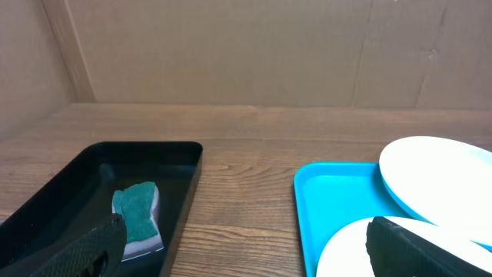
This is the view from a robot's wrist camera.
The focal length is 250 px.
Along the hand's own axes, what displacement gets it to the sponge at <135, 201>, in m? Left: 0.131 metres, down: 0.123 metres, forward: 0.161 metres.
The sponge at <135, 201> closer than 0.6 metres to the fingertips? Yes.
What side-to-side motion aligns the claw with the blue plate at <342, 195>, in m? Right: 0.129 metres.
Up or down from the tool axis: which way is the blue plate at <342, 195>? Down.
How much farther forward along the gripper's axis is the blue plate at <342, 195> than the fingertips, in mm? 197 millimetres.
